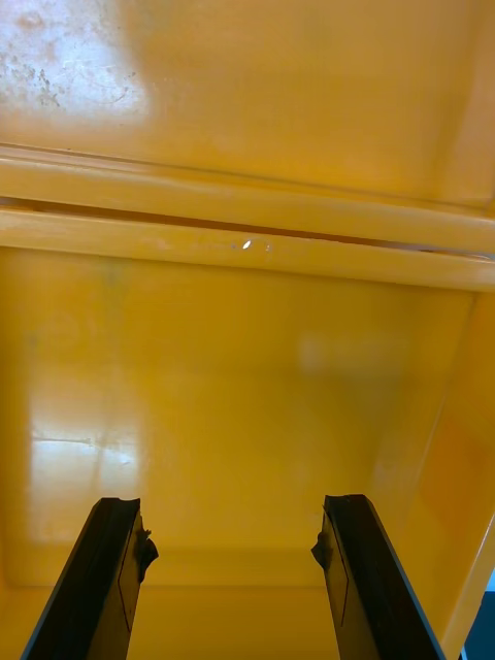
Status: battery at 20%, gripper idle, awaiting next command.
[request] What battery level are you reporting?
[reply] My battery is at 20%.
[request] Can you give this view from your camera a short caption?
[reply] Gripper over an empty yellow-orange container
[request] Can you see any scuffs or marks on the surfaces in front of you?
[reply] Yes, there are scuffs and marks on the surfaces.
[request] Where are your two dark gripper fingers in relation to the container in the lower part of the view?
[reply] My two gripper fingers are over the container in the lower part of the view.
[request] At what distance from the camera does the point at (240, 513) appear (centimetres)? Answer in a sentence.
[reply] That's 29.6cm.
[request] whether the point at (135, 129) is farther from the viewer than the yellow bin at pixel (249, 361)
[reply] no
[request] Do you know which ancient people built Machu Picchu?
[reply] Machu Picchu was built by the Inca.
